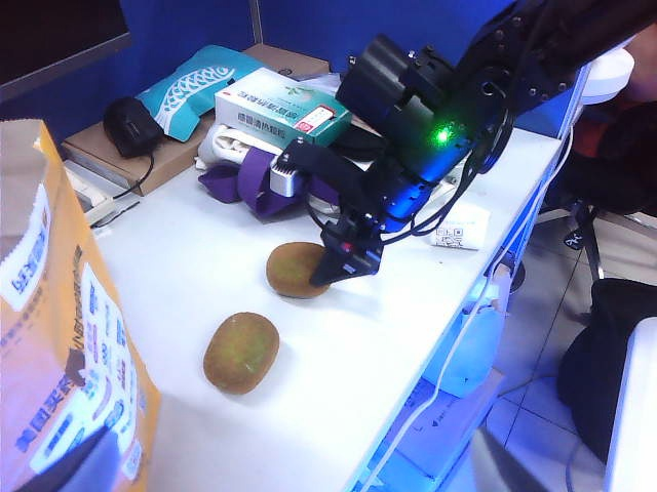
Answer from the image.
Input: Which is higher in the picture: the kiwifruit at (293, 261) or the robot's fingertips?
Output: the kiwifruit at (293, 261)
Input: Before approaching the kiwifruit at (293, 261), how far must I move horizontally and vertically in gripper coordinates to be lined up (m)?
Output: left by 0.039 m, down by 0.162 m
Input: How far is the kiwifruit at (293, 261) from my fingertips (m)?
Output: 0.379 m
